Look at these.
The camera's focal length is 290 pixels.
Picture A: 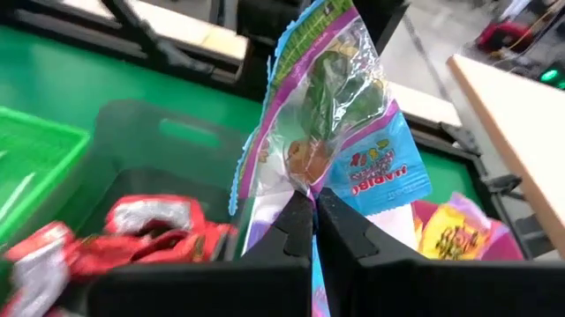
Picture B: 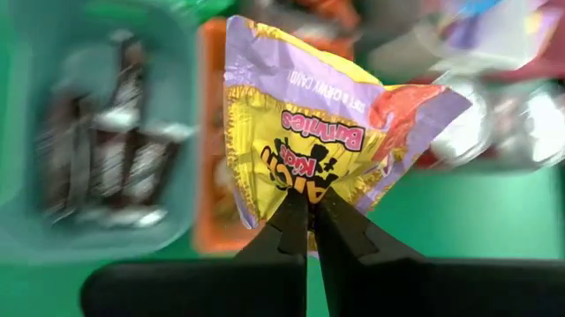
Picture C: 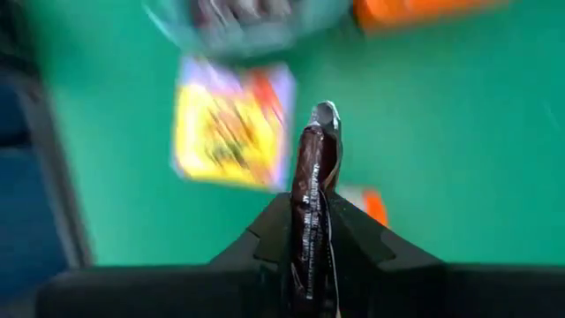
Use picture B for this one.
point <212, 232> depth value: 18.1 cm
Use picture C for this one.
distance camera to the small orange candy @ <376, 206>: 18.5 cm
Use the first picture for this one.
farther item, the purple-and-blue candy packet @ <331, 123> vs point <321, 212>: The purple-and-blue candy packet @ <331, 123>
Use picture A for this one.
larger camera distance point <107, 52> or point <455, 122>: Point <455, 122>
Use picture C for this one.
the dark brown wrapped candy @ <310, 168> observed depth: 9.9 cm
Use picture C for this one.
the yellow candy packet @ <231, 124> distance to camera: 19.6 cm
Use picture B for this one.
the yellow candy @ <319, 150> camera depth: 9.7 cm
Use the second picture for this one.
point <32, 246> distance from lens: 15.1 cm
